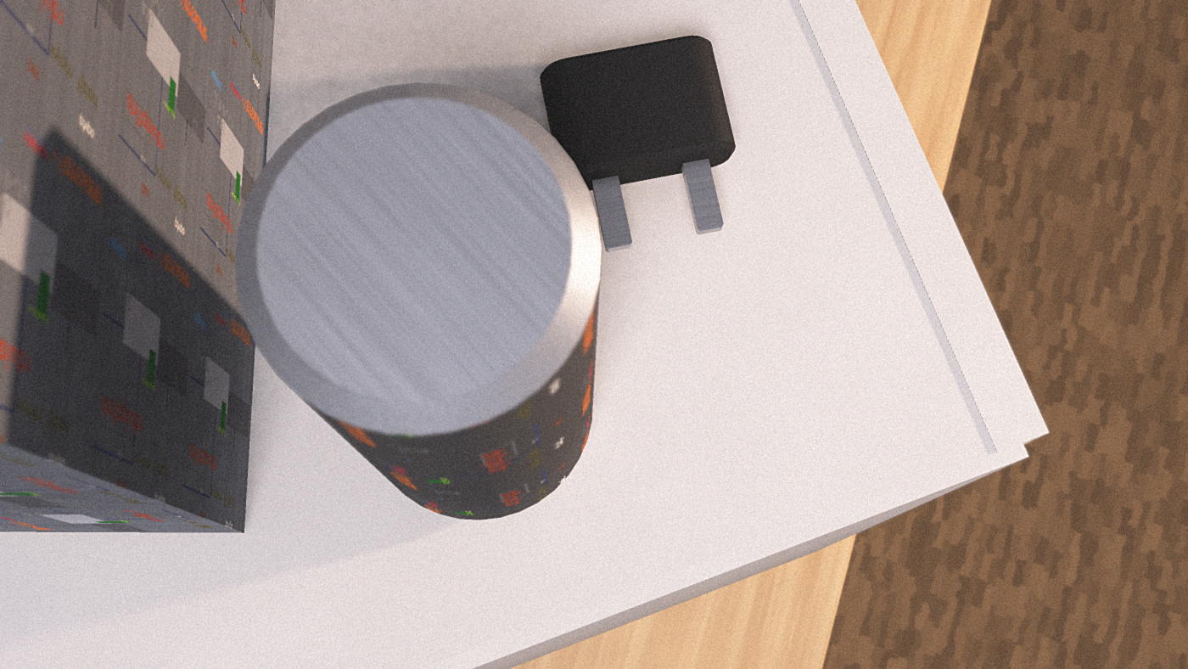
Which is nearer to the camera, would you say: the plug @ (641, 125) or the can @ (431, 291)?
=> the can
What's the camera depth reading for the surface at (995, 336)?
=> 33.5 centimetres
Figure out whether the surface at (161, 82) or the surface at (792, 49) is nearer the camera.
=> the surface at (161, 82)
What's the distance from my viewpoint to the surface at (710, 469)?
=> 32.7 centimetres
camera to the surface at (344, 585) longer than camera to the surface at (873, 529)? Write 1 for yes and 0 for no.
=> 0
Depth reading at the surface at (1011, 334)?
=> 152.8 centimetres
